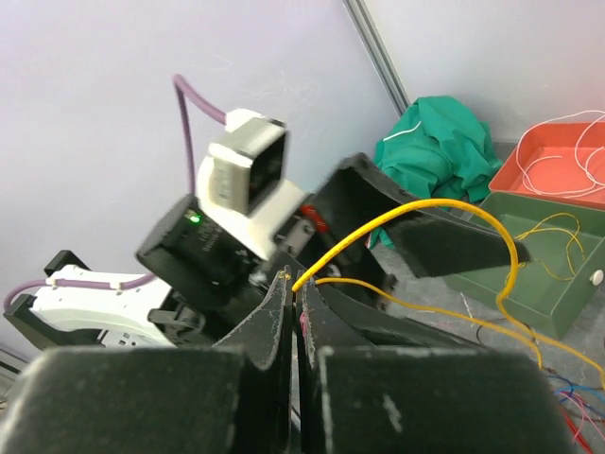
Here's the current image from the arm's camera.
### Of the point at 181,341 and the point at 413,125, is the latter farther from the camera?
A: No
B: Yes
B

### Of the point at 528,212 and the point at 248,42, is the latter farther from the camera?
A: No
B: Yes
B

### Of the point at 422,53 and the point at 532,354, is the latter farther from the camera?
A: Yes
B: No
B

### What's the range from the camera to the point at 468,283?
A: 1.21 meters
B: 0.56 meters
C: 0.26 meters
B

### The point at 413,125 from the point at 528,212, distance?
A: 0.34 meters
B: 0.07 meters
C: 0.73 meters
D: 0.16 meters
A

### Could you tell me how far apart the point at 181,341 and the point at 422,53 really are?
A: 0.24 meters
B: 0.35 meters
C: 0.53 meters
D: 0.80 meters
D

